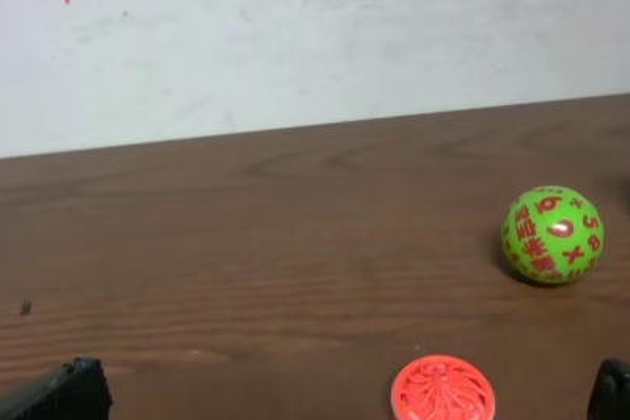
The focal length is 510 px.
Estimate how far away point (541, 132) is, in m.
0.560
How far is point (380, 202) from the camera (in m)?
0.461
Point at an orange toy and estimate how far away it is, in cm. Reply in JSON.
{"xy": [442, 392], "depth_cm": 26.0}
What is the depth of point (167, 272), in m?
0.396
